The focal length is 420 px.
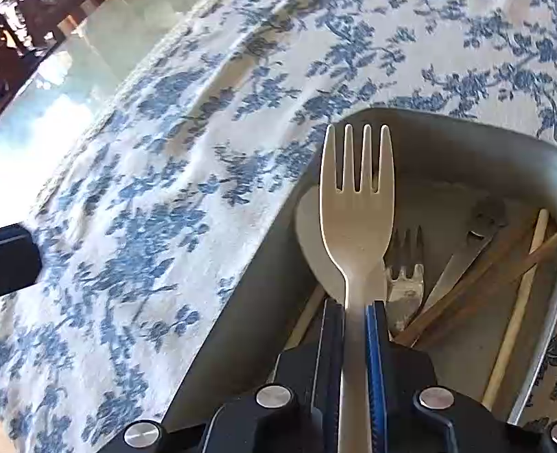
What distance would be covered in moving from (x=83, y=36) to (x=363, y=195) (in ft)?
2.265

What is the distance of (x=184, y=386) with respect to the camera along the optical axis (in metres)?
0.162

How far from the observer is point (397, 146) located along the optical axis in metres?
0.207

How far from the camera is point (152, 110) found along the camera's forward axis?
379 millimetres

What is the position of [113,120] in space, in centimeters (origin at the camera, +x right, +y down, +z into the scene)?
(-17.2, -10.5, 40.1)

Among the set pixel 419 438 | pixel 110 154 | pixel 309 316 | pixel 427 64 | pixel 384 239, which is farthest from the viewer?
pixel 110 154

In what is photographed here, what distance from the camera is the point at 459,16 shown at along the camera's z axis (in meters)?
0.286

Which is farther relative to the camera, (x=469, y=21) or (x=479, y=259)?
(x=469, y=21)

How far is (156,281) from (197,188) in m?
0.070

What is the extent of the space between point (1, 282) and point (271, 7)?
375 mm

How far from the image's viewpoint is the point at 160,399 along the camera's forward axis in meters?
0.223

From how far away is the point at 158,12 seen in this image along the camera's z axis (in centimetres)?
52.8

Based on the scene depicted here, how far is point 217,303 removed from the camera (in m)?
0.241

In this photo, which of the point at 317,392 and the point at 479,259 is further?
the point at 479,259

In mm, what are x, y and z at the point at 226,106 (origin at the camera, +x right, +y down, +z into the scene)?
(-44, -97, 333)

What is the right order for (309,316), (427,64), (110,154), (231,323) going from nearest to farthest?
1. (231,323)
2. (309,316)
3. (427,64)
4. (110,154)

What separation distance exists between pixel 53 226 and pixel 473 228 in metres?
0.345

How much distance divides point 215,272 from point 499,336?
0.533 feet

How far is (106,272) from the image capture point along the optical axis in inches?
11.45

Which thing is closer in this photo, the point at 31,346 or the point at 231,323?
the point at 231,323

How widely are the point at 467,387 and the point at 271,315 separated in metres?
0.095

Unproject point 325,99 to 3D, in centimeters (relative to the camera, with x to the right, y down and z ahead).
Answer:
(3.2, -9.1, 29.1)

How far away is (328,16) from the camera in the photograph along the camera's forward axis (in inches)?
13.48
